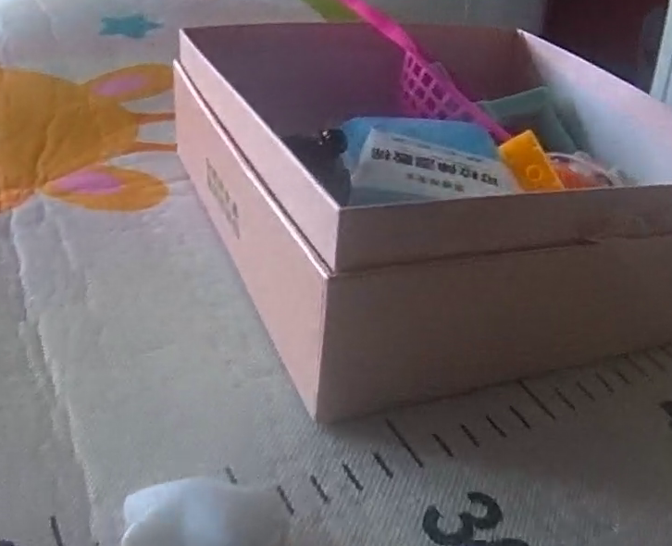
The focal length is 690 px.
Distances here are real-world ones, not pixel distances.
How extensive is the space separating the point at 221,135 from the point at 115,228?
67 millimetres

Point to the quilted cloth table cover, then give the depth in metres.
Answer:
[68, 341], 0.216 metres

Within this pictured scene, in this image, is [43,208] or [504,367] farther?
[43,208]

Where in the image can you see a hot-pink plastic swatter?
(360,12)

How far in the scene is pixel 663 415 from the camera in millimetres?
214

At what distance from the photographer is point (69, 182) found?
1.021 ft

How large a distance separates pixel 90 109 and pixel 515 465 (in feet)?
1.018

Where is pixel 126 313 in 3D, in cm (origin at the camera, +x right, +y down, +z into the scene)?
(-7.2, 1.3, 23.1)

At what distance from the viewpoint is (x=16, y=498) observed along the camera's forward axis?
16.0cm

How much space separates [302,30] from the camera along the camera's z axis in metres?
0.324

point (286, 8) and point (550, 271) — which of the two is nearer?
point (550, 271)

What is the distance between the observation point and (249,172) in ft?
0.715

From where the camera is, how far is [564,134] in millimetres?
342

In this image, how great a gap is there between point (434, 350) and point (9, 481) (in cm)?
12.3

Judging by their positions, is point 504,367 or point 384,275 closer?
point 384,275

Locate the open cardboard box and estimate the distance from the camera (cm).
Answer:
[494, 313], 19.6 cm

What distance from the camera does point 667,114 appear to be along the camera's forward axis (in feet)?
0.925

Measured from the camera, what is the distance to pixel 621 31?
850 millimetres

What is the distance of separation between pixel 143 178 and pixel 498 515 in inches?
8.91

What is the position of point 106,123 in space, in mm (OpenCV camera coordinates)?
(-126, -87, 372)
